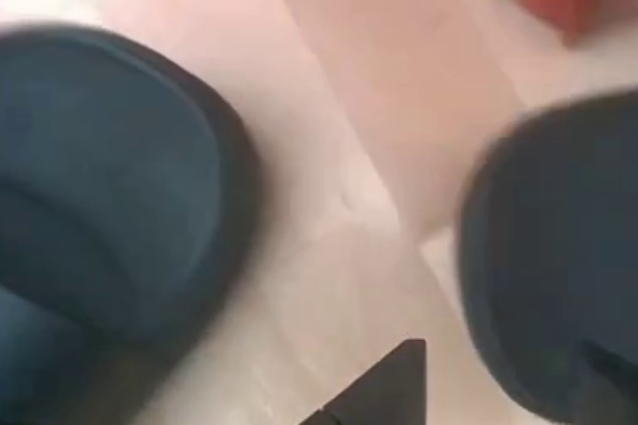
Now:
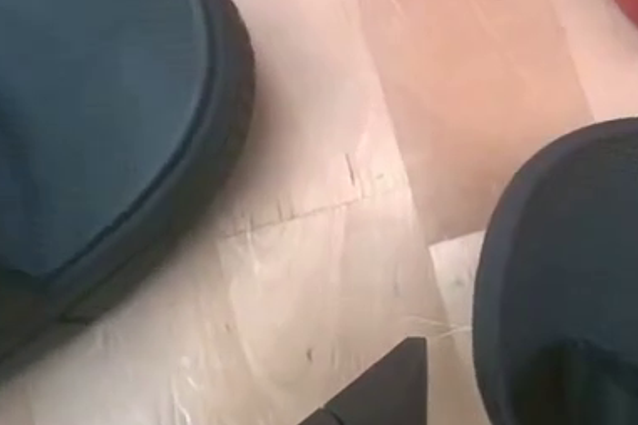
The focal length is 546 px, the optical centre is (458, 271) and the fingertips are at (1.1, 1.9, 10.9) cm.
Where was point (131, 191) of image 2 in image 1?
[189, 262]
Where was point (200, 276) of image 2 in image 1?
[252, 308]
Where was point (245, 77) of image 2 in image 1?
[249, 158]
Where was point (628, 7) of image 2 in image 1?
[535, 9]
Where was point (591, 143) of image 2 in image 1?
[530, 139]
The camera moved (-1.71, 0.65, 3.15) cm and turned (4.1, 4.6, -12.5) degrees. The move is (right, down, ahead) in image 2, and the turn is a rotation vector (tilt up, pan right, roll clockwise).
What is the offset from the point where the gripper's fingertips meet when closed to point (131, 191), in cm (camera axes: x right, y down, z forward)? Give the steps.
In image 1: (189, 262)
Lens distortion: small
Without the rotation = (189, 262) rotated by (-4.1, -4.6, 12.5) degrees = (138, 236)
Shift in y = 236 - 191 = 45 px
Pixels from centre = 236 - 271 = -35 px
Depth = (focal length * move down - pixels from centre * move ahead) / shift = (546 * 0.65 - (-35) * 3.15) / 45 = (354.9 - (-110.25)) / 45 = 465.15 / 45 = 10.3 cm
Right of the camera = (x - centre x) * depth / focal length = (131 - 458) * 10.3 / 546 = -6.2 cm
Down from the camera = (y - centre y) * depth / focal length = (191 - 271) * 10.3 / 546 = -1.5 cm
From the fingertips = (right, down, depth) - fingertips = (-6.2, -1.5, 10.3) - (1.1, 1.9, 10.9) = (-7.3, -3.4, -0.6) cm
Between the fingers? no
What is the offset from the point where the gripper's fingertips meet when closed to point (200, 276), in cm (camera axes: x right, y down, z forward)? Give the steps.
In image 1: (252, 308)
Lens distortion: small
Without the rotation = (252, 308) rotated by (-4.1, -4.6, 12.5) degrees = (192, 297)
Shift in y = 297 - 276 = 21 px
Pixels from centre = 297 - 271 = 26 px
Depth = (focal length * move down - pixels from centre * move ahead) / shift = (546 * 0.65 - 26 * 3.15) / 21 = (354.9 - 81.9) / 21 = 273 / 21 = 13.0 cm
Right of the camera = (x - centre x) * depth / focal length = (200 - 458) * 13.0 / 546 = -6.1 cm
Down from the camera = (y - centre y) * depth / focal length = (276 - 271) * 13.0 / 546 = 0.1 cm
From the fingertips = (right, down, depth) - fingertips = (-6.1, 0.1, 13.0) - (1.1, 1.9, 10.9) = (-7.2, -1.8, 2.1) cm
Between the fingers? no
